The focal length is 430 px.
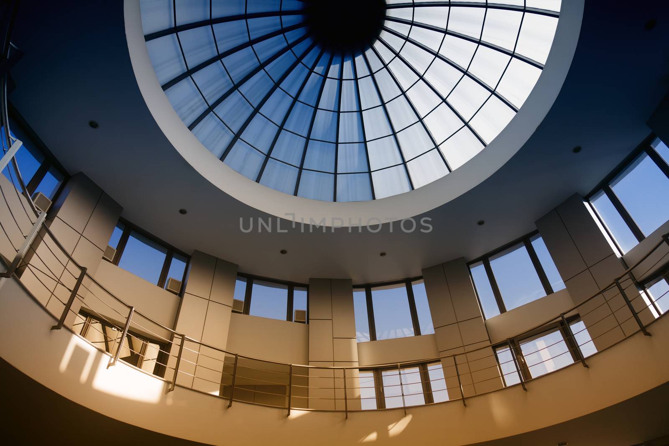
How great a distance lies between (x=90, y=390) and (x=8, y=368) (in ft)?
4.94

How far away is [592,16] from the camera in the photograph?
9422 mm

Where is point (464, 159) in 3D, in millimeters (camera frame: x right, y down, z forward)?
(4359, -2120, 14328)

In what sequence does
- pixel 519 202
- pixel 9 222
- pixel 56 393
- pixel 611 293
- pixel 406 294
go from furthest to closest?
pixel 406 294, pixel 519 202, pixel 611 293, pixel 9 222, pixel 56 393

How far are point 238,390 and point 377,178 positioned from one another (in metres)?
9.24

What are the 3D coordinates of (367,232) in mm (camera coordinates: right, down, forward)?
(1151, 337, 14969)

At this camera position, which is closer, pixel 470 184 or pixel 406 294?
pixel 470 184

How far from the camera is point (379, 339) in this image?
16000 mm

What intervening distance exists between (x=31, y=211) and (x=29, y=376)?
5.83 m

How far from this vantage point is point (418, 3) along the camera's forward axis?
12.7 m

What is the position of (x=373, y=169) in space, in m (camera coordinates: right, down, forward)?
(1.43, -1.98, 15.66)

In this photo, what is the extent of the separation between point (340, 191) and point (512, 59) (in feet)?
23.0

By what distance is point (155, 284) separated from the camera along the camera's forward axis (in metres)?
14.3

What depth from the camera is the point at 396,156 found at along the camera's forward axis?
50.4 ft

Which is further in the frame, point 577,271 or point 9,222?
point 577,271

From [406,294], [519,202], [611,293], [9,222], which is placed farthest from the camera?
[406,294]

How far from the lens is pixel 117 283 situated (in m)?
13.0

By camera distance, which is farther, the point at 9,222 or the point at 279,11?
the point at 279,11

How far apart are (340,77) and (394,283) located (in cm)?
832

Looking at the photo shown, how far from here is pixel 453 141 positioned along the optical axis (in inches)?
569

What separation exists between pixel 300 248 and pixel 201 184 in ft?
14.3

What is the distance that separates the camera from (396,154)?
15.3 meters

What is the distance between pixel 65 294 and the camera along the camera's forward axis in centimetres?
1077
